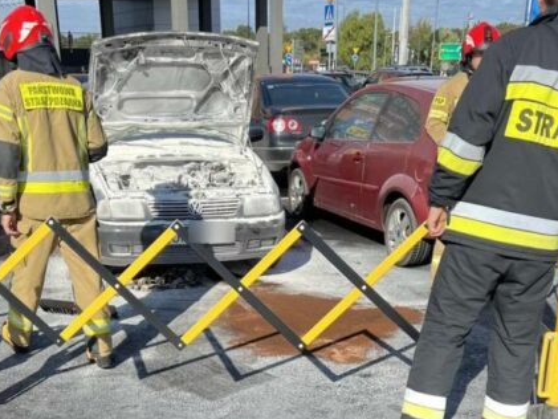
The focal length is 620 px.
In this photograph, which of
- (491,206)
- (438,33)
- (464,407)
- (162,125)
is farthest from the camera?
(438,33)

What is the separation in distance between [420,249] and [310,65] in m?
53.2

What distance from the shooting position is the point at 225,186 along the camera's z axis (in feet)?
16.6

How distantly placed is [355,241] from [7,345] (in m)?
3.54

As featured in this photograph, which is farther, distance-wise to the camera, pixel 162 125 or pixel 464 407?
pixel 162 125

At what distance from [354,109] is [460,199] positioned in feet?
12.8

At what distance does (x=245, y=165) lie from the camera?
5.42 m

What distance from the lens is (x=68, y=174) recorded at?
3.42 metres

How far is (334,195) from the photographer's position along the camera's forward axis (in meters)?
6.39

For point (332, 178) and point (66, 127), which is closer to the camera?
point (66, 127)

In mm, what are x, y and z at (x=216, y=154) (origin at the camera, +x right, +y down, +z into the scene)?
(-551, -487, 5505)

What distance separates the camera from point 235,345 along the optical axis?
12.9 feet

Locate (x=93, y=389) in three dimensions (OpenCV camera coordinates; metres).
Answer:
(-1.01, 0.98, 3.38)

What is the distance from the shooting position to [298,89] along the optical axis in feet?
29.9

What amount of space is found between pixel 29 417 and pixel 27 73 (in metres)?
1.77

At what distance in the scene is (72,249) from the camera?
3322 mm

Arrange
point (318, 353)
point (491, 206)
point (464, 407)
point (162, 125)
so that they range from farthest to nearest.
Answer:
1. point (162, 125)
2. point (318, 353)
3. point (464, 407)
4. point (491, 206)

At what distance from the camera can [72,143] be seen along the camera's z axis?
3.42 meters

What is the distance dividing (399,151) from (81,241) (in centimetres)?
284

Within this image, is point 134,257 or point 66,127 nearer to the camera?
point 66,127

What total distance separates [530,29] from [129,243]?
322 cm

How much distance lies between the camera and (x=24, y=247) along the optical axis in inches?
117

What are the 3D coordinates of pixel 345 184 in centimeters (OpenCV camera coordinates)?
(65, -24, 615)
